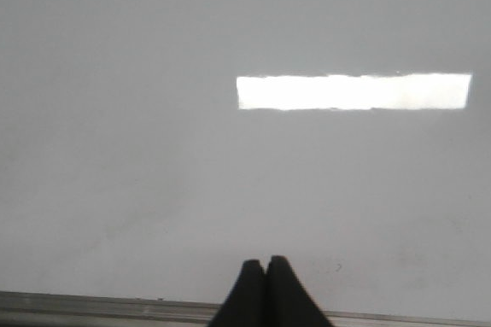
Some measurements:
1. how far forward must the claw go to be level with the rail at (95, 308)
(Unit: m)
0.113 m.
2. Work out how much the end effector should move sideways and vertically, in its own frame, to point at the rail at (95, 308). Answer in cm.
10.3 cm left, then 9.3 cm down.
